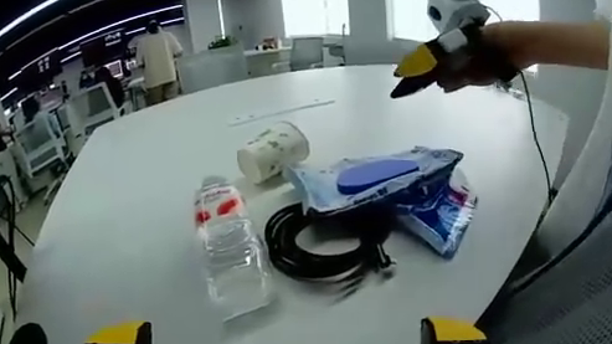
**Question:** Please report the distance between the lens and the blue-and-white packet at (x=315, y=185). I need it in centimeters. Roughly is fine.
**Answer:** It's about 29cm away.

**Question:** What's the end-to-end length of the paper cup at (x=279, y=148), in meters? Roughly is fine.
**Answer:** It's 0.10m long.

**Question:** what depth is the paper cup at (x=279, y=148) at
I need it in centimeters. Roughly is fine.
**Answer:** I'd say 34cm.

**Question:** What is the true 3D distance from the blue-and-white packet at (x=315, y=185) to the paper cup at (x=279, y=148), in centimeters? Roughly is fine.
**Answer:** Close to 8cm.

